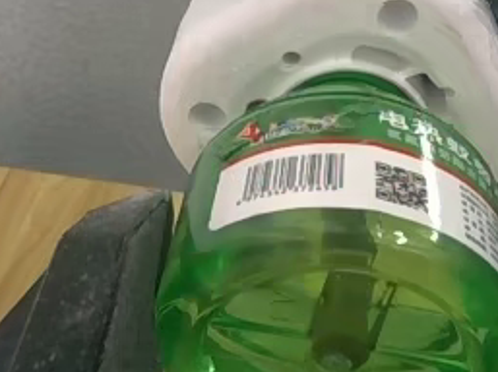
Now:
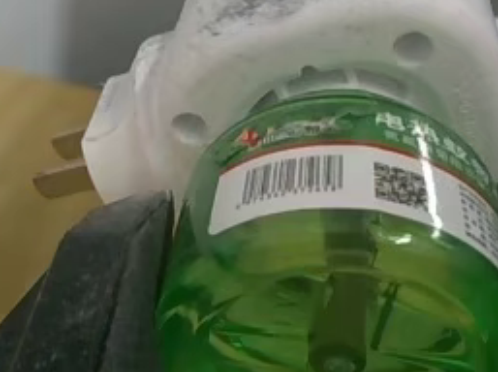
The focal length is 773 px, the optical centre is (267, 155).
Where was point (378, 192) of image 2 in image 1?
moved
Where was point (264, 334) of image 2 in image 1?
moved
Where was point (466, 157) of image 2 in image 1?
on the gripper
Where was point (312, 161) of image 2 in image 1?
moved
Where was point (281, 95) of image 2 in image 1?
moved
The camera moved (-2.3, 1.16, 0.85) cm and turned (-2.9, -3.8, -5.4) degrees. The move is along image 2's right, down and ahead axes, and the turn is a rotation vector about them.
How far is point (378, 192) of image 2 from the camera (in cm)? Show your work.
In image 1: it moved, so can't triangulate
Depth ≈ 8.1 cm
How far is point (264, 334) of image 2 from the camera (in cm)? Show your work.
In image 1: it moved, so can't triangulate
Depth ≈ 8.6 cm
